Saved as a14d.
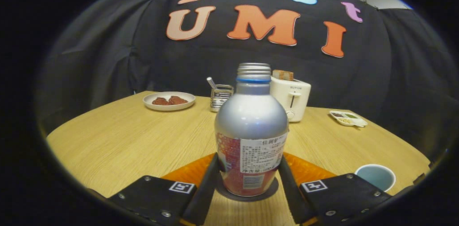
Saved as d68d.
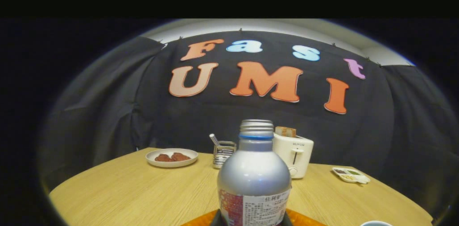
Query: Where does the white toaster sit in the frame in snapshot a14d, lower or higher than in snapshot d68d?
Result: Higher.
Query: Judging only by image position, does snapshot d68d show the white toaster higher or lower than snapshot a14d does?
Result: Lower.
